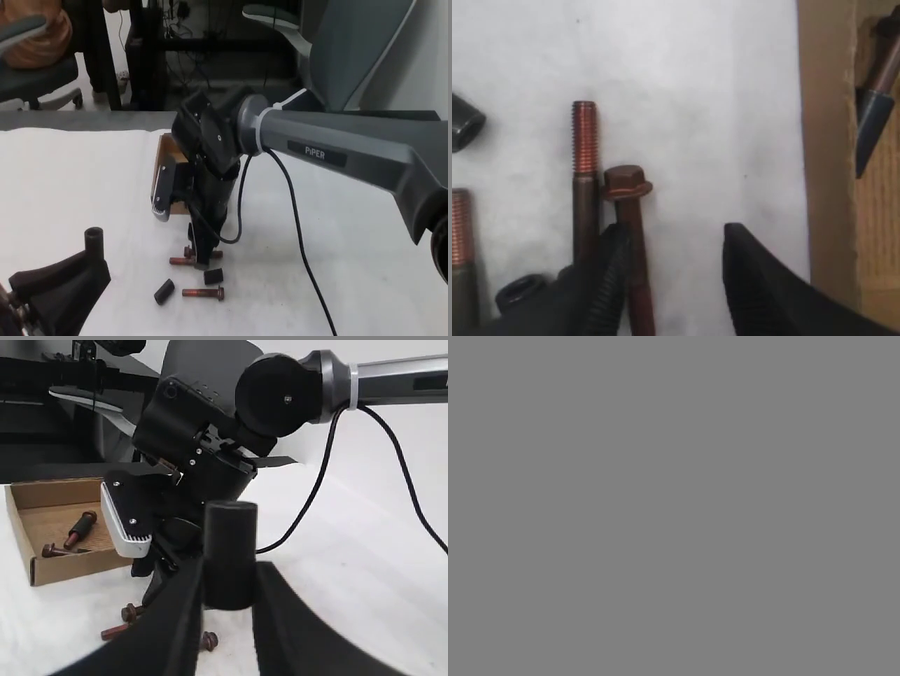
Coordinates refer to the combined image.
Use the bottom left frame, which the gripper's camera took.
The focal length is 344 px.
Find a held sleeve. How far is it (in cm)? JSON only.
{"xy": [230, 537], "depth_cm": 11.2}
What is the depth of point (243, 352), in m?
1.045
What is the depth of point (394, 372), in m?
0.277
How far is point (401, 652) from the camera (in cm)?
43.6
